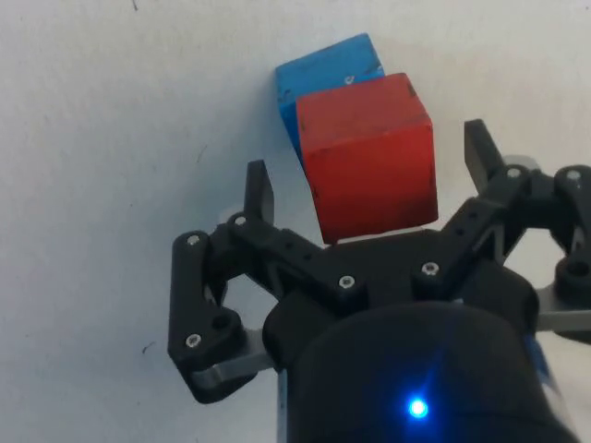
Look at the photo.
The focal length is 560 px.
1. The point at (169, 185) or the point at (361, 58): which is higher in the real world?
The point at (361, 58).
